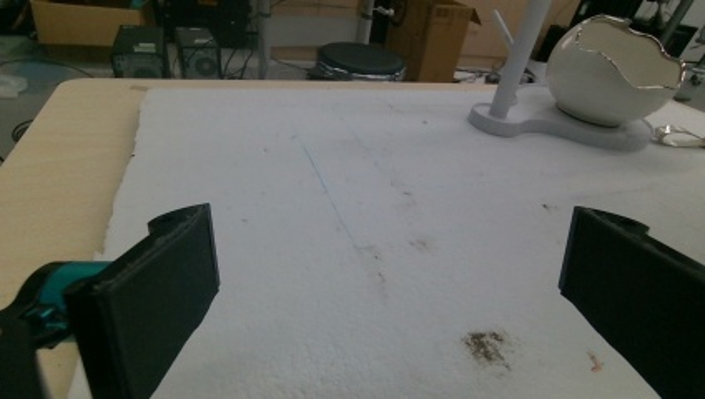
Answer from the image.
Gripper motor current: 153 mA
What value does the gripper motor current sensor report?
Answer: 153 mA
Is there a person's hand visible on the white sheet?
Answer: No, there is not.
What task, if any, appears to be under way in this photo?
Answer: No clear task; the gripper is empty.
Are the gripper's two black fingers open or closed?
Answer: They are open.
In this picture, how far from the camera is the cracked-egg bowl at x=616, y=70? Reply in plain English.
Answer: 0.367 m.
